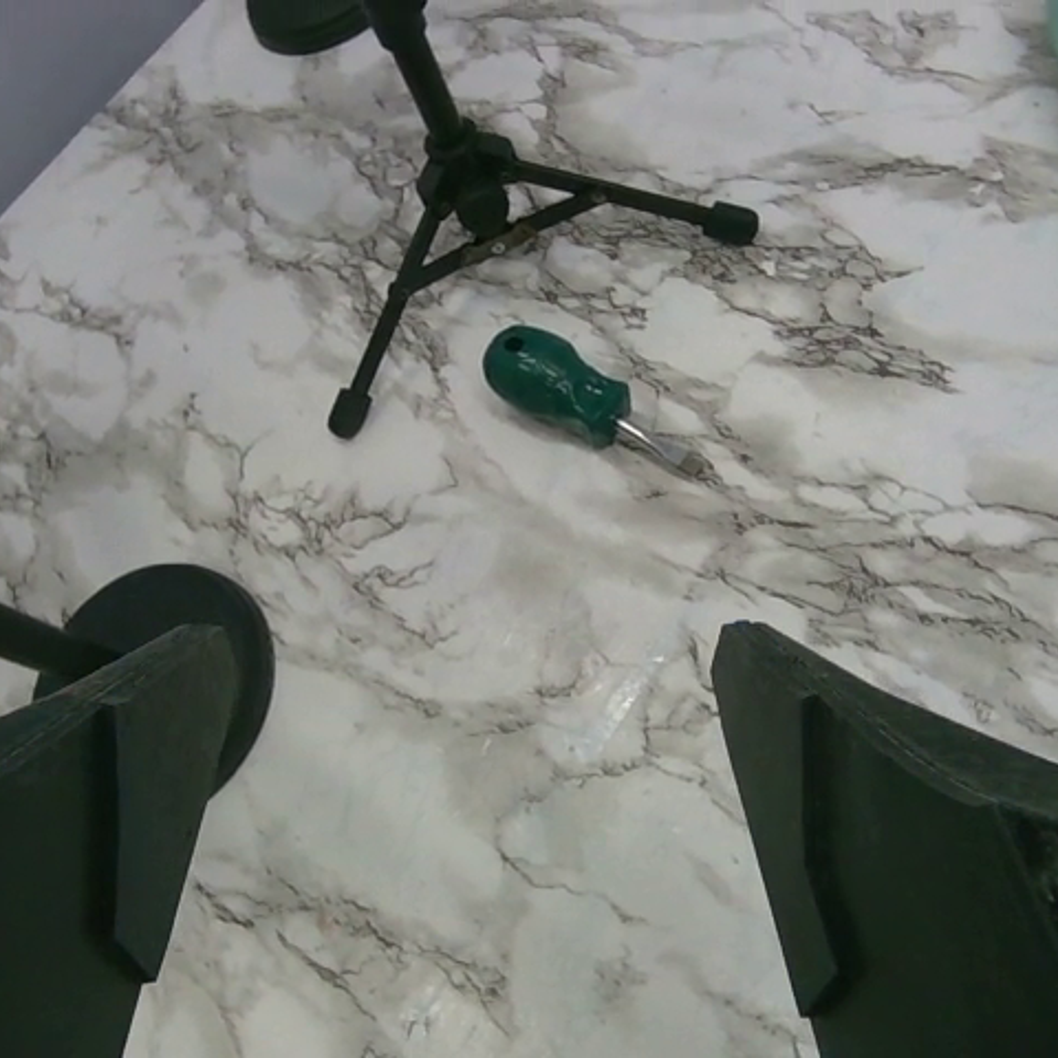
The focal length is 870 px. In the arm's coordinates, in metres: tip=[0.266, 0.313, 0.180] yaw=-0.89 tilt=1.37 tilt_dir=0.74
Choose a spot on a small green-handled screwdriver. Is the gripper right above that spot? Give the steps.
Small green-handled screwdriver: at (536, 373)
Going straight down, the gripper lands at: (631, 814)
Gap right in the picture ≈ -0.018 m
Gap up in the picture ≈ 0.160 m
Picture right, in the arm's axes = (cos(yaw), sin(yaw)) = (cos(-0.89), sin(-0.89)) = (0.629, -0.777)
Picture up, in the arm's axes = (-sin(yaw), cos(yaw)) = (0.777, 0.629)
Move = gap right * picture right + gap up * picture up = -0.018 * (0.629, -0.777) + 0.160 * (0.777, 0.629) = (0.113, 0.115) m
New position = tip + move = (0.266, 0.313) + (0.113, 0.115) = (0.379, 0.428) m
Length of the move = sqrt(0.113^2 + 0.115^2) = 0.161 m
Lined up (within 0.02 m)? 0.161 >= 0.02, so no
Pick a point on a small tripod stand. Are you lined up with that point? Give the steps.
Small tripod stand: at (472, 164)
Going straight down, the gripper lands at: (631, 814)
Gap right in the picture ≈ -0.032 m
Gap up in the picture ≈ 0.240 m
Picture right, in the arm's axes = (cos(yaw), sin(yaw)) = (cos(-0.89), sin(-0.89)) = (0.629, -0.777)
Picture up, in the arm's axes = (-sin(yaw), cos(yaw)) = (0.777, 0.629)
Move = gap right * picture right + gap up * picture up = -0.032 * (0.629, -0.777) + 0.240 * (0.777, 0.629) = (0.166, 0.176) m
New position = tip + move = (0.266, 0.313) + (0.166, 0.176) = (0.432, 0.489) m
Length of the move = sqrt(0.166^2 + 0.176^2) = 0.242 m
Lined up (within 0.02 m)? 0.242 >= 0.02, so no
